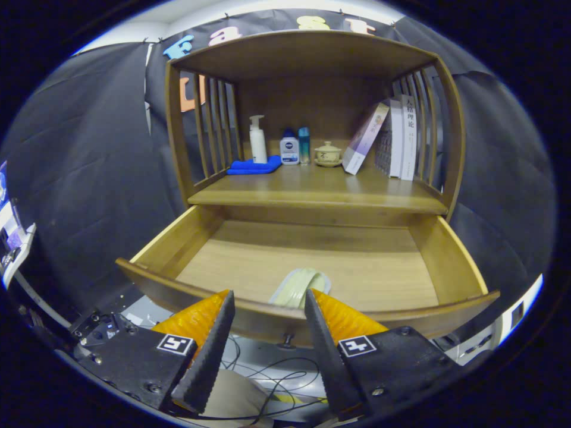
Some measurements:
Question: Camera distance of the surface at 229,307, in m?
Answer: The surface at 229,307 has a depth from the camera of 0.117 meters.

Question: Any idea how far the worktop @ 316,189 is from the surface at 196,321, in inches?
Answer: Measured point to point, the worktop @ 316,189 and the surface at 196,321 are 13.2 inches apart.

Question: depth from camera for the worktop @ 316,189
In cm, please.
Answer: The worktop @ 316,189 sits 37.6 centimeters from the camera.

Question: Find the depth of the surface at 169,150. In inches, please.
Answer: Measured from the camera, the surface at 169,150 is 35.4 inches away.

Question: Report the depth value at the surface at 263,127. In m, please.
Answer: The distance between the lens and the surface at 263,127 is 0.576 meters.

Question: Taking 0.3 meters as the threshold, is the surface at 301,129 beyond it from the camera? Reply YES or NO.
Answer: YES.

